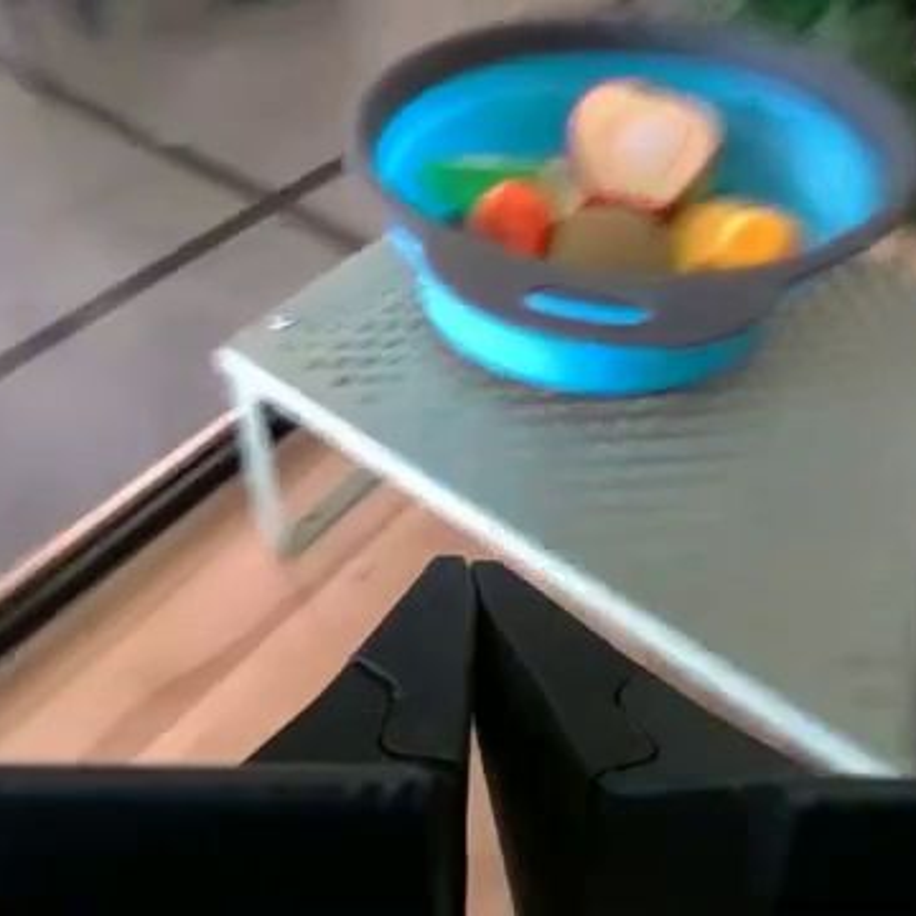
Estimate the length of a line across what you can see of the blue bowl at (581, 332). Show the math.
Real size ≈ 16.2 cm
Edges: (390, 207), (909, 207)
Size in the image = 909 - 390 = 519 px
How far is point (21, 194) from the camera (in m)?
2.38
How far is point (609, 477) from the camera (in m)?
0.29
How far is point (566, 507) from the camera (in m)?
0.28
